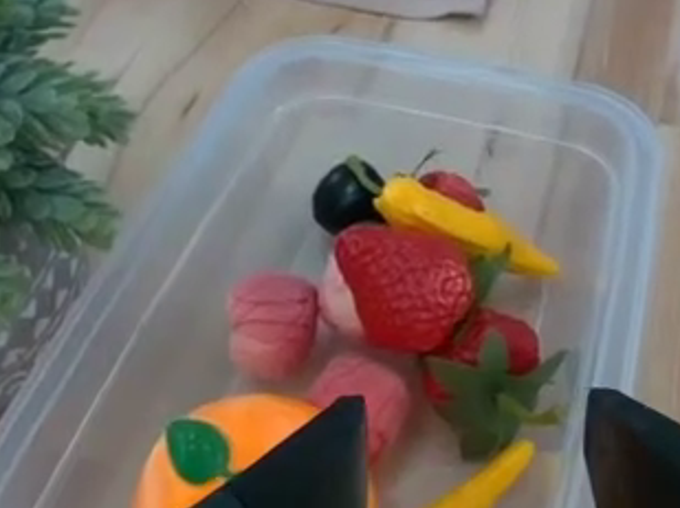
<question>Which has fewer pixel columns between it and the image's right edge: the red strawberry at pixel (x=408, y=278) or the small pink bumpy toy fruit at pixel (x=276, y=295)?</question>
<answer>the red strawberry</answer>
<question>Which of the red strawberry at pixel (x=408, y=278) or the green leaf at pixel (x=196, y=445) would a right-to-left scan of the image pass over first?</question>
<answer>the red strawberry</answer>
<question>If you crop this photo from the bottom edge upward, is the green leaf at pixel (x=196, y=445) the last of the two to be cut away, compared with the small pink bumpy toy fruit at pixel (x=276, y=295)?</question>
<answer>no</answer>
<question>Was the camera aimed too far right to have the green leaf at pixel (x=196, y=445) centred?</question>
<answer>yes</answer>
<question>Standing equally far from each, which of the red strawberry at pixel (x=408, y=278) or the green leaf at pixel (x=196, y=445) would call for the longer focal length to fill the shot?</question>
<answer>the green leaf</answer>
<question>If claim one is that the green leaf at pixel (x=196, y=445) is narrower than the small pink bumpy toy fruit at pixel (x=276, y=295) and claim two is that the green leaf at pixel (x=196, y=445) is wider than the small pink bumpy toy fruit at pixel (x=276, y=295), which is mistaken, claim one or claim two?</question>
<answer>claim two</answer>
